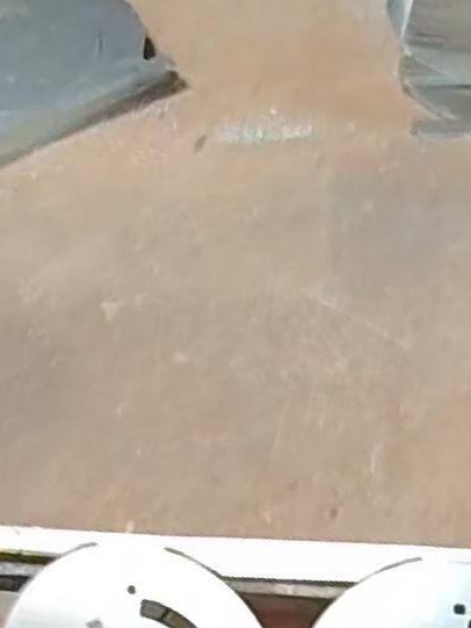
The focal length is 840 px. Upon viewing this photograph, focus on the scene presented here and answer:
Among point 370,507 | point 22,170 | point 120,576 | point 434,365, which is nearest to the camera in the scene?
point 120,576

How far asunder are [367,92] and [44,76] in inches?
7.05

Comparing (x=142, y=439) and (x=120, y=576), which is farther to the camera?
(x=142, y=439)

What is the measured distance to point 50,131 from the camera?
1.570 ft

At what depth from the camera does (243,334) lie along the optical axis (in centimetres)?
40.4

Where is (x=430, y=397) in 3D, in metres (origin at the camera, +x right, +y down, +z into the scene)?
(0.089, 0.038, 0.381)

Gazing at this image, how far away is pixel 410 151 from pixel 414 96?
4.2 centimetres

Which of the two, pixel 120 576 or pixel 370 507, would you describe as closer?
pixel 120 576

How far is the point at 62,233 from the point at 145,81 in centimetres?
10.8

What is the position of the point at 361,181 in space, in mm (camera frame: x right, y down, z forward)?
(67, -69, 459)

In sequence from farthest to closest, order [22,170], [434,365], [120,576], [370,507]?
[22,170]
[434,365]
[370,507]
[120,576]

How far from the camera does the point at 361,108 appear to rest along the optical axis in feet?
1.606

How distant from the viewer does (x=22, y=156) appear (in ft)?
1.548

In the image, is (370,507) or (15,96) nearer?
(370,507)

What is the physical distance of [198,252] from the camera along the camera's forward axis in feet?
1.425

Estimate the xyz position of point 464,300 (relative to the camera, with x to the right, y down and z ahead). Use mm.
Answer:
(112, -6, 413)

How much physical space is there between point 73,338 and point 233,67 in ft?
0.643

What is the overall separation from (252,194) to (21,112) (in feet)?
0.441

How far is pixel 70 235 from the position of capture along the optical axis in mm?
443

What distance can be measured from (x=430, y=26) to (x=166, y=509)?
0.283m

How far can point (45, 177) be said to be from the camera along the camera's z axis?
1.531 ft

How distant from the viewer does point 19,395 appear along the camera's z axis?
0.392m

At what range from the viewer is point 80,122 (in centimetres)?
48.2
